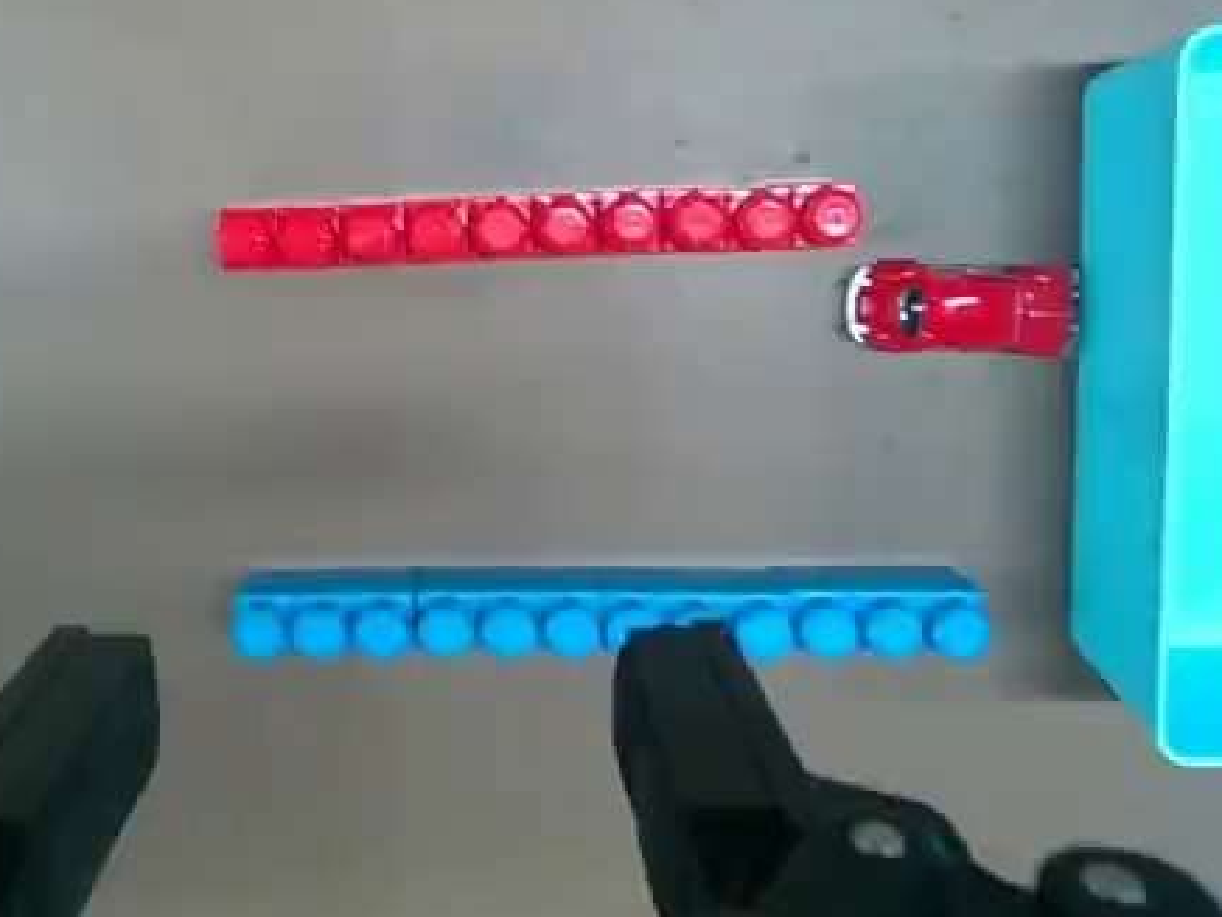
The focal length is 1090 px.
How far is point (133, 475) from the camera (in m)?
0.596
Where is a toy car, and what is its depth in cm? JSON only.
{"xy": [962, 312], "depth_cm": 53.2}
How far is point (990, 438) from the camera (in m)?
0.562
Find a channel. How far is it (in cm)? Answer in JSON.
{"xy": [536, 424], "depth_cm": 57.7}
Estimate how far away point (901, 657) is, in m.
0.525
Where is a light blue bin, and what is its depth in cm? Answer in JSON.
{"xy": [1130, 385], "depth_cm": 49.6}
